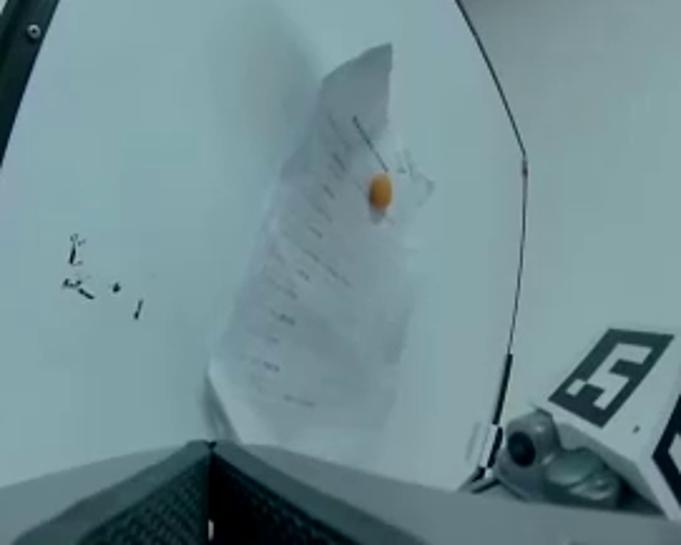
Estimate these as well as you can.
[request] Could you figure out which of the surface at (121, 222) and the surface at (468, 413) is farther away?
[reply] The surface at (468, 413).
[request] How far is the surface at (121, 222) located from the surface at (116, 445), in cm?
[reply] 11.1 centimeters.
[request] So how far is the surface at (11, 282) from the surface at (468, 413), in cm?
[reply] 78.6 centimeters.
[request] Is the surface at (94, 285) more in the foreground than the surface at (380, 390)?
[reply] Yes.
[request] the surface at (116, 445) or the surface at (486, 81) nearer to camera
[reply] The surface at (116, 445).
